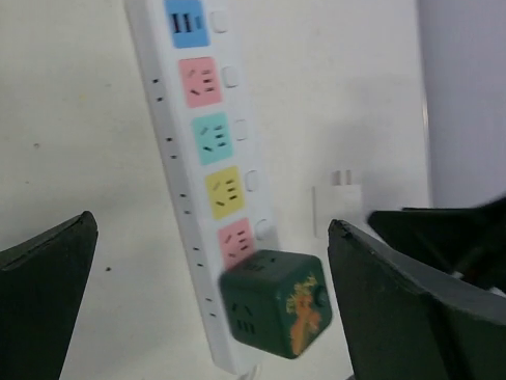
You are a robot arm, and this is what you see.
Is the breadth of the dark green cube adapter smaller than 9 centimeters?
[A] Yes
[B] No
A
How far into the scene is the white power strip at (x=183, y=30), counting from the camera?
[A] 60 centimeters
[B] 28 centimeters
B
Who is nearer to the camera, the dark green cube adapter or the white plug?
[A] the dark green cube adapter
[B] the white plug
A
